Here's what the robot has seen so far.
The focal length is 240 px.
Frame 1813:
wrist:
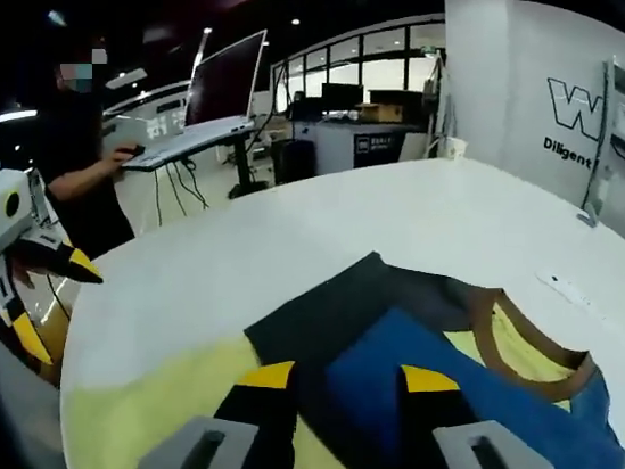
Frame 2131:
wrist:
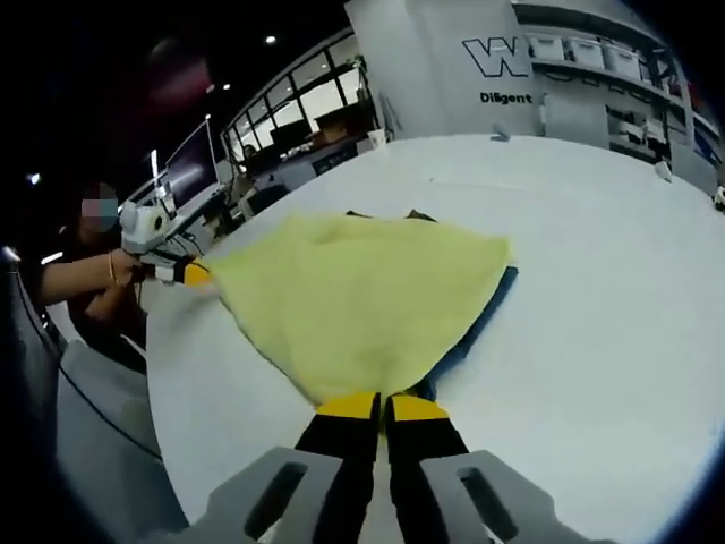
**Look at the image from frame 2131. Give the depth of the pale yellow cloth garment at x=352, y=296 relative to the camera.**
Somewhere near 20.9 centimetres.

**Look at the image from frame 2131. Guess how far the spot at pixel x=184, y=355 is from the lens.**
Estimated at 24.8 centimetres.

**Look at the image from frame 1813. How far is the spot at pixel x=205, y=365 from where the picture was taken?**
The spot at pixel x=205, y=365 sits about 14.9 centimetres away.

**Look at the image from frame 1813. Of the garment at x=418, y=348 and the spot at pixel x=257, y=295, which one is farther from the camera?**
The spot at pixel x=257, y=295 is the farther one.

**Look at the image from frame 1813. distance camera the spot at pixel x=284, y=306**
Roughly 19.7 centimetres.

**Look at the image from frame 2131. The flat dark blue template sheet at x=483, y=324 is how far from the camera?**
It's roughly 16.9 centimetres from the lens.

